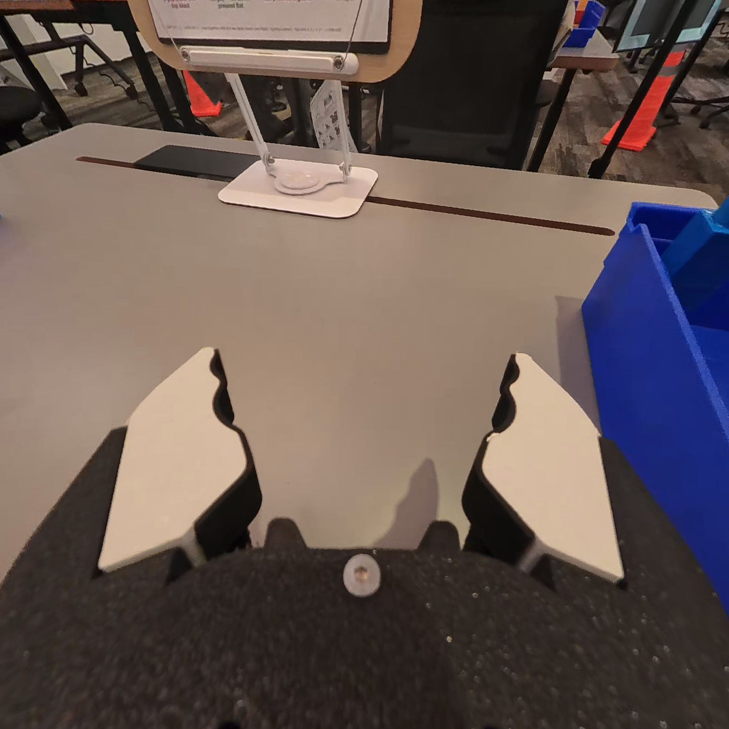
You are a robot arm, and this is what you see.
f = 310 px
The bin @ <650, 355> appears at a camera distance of 7 inches.
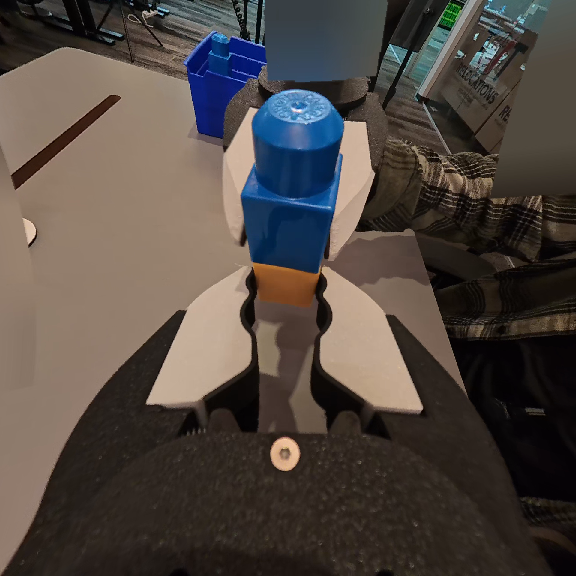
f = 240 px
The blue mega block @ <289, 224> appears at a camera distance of 3 inches.
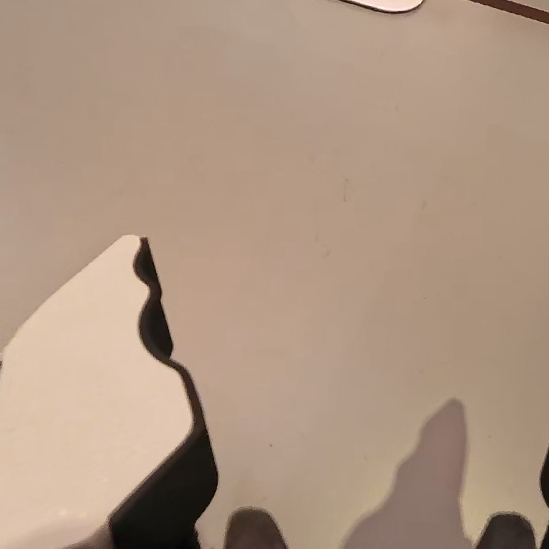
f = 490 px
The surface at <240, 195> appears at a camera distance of 12 inches.
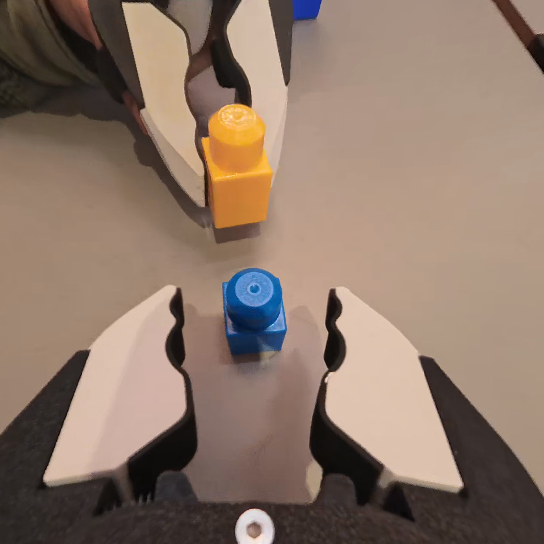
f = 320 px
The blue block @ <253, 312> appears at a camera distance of 6 inches.
